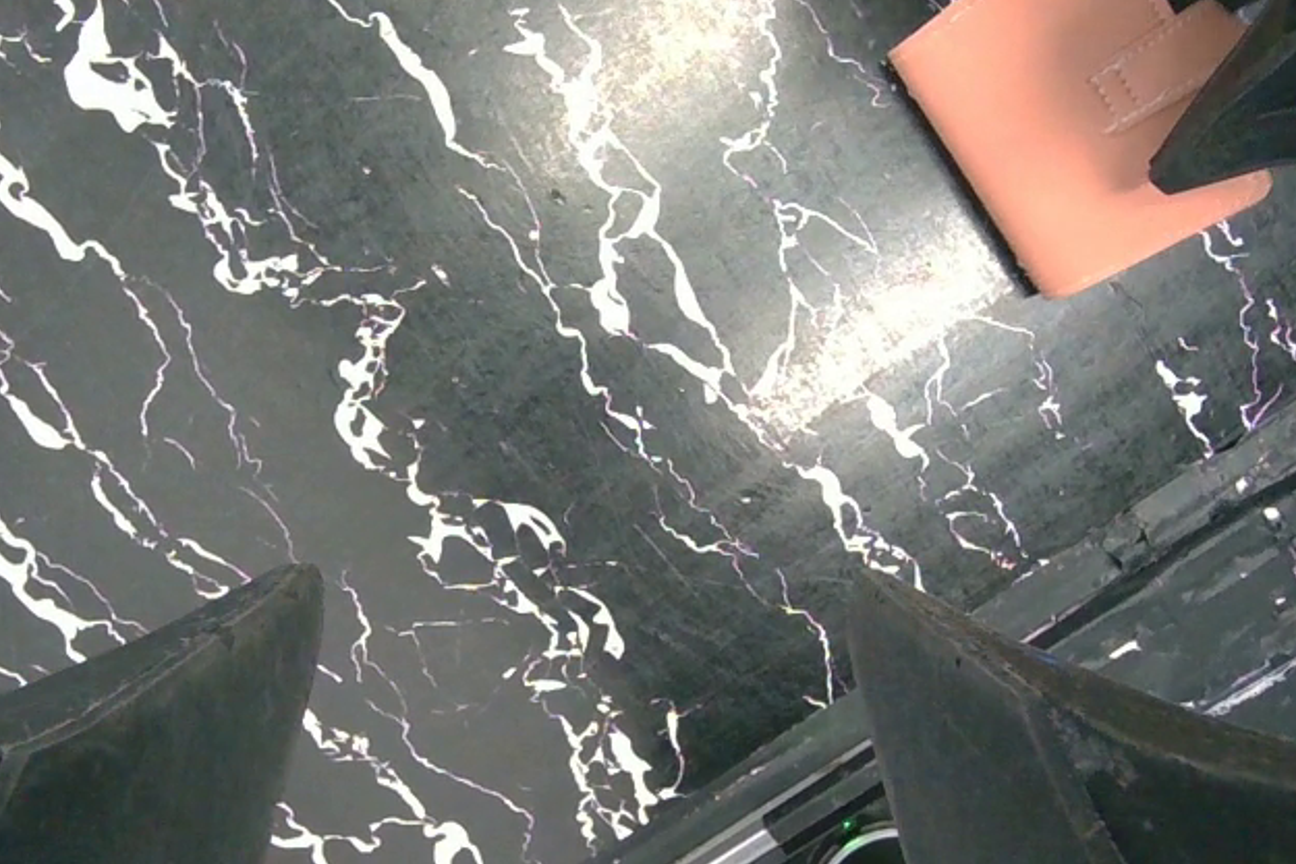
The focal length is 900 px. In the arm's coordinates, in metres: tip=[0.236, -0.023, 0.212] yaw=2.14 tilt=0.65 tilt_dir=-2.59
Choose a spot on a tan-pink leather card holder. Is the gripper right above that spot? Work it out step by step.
Tan-pink leather card holder: at (1058, 67)
Spot straight below the gripper: (580, 409)
Gap right in the picture ≈ 0.152 m
Gap up in the picture ≈ 0.115 m
Picture right, in the arm's axes = (cos(yaw), sin(yaw)) = (cos(2.14), sin(2.14)) = (-0.539, 0.842)
Picture up, in the arm's axes = (-sin(yaw), cos(yaw)) = (-0.842, -0.539)
Move = gap right × picture right + gap up × picture up = 0.152 × (-0.539, 0.842) + 0.115 × (-0.842, -0.539) = (-0.179, 0.066) m
Goal = tip + move = (0.236, -0.023) + (-0.179, 0.066) = (0.057, 0.043) m
Distance to move = √((-0.179)² + 0.066²) = 0.191 m
Lined up (within 0.02 m)? 0.191 ≥ 0.02, so no
